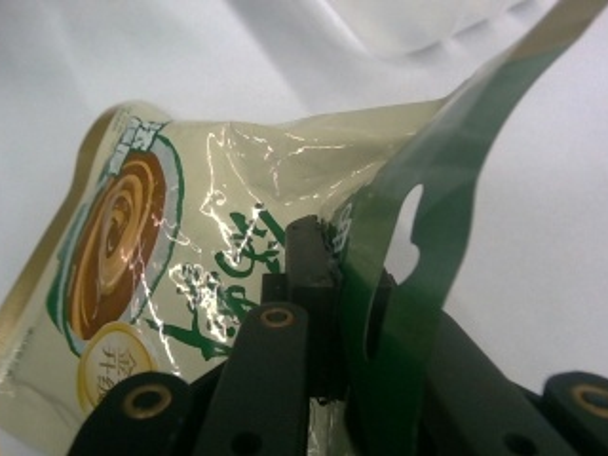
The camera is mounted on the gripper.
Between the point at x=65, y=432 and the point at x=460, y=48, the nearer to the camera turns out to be the point at x=65, y=432.
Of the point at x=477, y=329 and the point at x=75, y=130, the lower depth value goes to the point at x=477, y=329.
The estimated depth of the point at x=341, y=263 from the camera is 86 mm.
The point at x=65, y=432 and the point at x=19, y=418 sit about 29 mm from each other.
